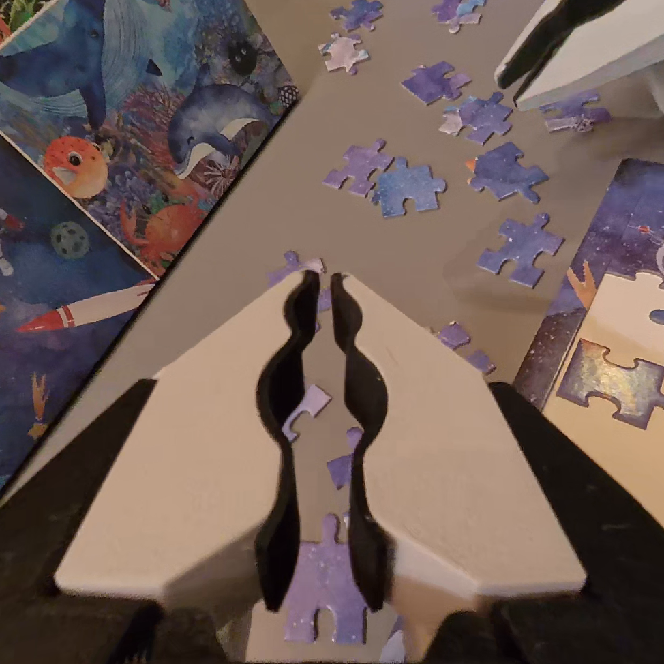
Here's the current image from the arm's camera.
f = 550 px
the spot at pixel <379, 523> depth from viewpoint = 7.1 cm
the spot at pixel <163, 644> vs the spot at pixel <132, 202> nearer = the spot at pixel <163, 644>
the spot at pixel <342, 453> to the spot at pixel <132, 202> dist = 15.4 cm
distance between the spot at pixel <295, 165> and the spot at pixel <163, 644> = 27.7 cm
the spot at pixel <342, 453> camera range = 21.1 cm
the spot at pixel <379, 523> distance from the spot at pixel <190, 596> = 2.5 cm
